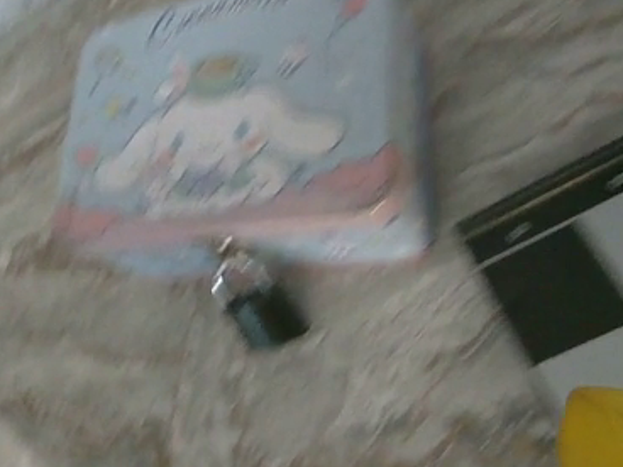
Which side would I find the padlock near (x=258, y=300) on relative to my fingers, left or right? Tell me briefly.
Right!
